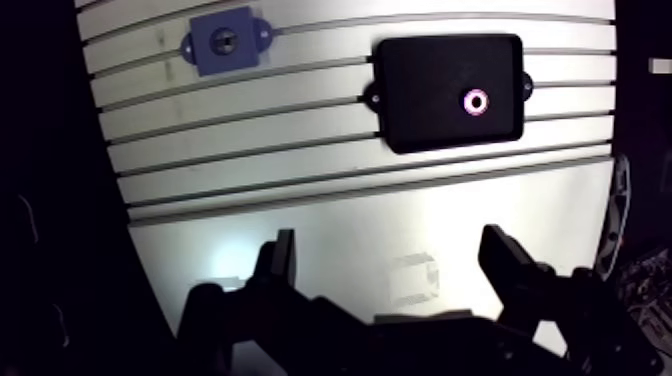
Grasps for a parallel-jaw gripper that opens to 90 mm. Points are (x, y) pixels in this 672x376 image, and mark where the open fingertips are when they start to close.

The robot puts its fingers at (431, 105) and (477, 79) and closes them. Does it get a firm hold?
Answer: No

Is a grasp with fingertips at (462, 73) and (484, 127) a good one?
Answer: Yes

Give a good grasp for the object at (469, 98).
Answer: [[466, 121], [480, 81]]

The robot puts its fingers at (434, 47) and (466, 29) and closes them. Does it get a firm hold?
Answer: No

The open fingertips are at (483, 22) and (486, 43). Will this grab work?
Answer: No

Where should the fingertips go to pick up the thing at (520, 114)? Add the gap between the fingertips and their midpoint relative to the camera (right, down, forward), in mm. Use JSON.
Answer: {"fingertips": [[447, 27], [450, 49]], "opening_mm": 29, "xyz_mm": [164, -197, 447]}

